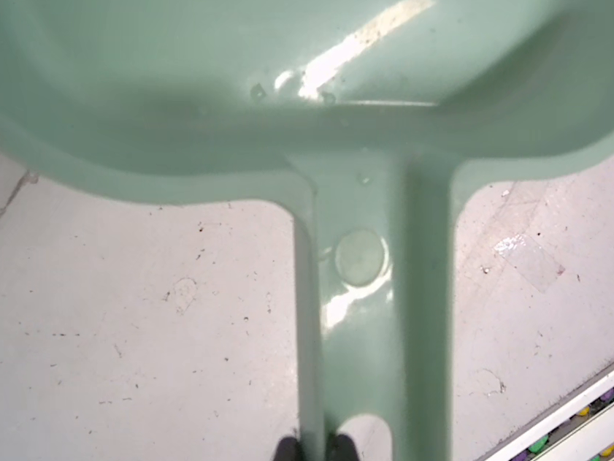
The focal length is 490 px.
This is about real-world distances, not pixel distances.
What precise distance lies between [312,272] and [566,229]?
242 millimetres

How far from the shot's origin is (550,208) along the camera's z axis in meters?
0.28

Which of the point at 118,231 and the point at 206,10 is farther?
the point at 118,231

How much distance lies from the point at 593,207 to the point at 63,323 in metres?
0.30

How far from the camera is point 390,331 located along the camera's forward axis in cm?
9.2

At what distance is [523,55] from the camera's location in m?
0.11

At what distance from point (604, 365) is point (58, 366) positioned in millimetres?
312

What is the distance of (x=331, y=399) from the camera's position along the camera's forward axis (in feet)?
0.30

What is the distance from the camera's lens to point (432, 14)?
10.2 cm

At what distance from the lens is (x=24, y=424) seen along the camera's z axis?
28.2 cm

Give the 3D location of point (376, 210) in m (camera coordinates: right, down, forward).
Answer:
(0.012, -0.004, 0.087)

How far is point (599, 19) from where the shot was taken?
0.327ft

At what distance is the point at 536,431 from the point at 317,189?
0.937 ft

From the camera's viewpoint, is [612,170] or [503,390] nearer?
[612,170]

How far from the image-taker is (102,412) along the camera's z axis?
0.28 meters

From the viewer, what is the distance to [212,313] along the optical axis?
27.6 cm

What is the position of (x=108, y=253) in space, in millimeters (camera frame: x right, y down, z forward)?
(-105, 10, 266)

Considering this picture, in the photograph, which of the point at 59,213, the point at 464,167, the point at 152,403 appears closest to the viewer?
the point at 464,167

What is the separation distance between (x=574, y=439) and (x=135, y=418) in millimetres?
261

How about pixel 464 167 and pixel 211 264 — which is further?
pixel 211 264

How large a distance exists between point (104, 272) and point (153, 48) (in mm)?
198

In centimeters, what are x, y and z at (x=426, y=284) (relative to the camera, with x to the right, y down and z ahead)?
(2.1, 0.9, 8.8)

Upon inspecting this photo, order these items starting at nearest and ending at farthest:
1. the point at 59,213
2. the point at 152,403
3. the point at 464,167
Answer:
the point at 464,167 < the point at 59,213 < the point at 152,403
